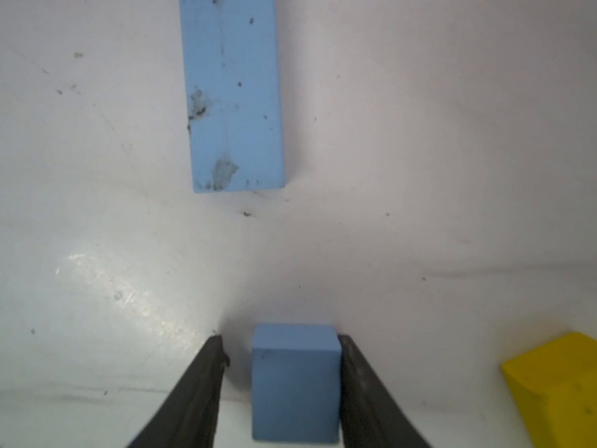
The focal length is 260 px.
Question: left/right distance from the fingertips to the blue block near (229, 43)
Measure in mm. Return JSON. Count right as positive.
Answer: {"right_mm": -15}

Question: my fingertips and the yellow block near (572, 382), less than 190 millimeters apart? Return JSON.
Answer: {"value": true}

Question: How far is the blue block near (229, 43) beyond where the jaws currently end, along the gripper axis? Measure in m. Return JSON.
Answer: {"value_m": 0.028}

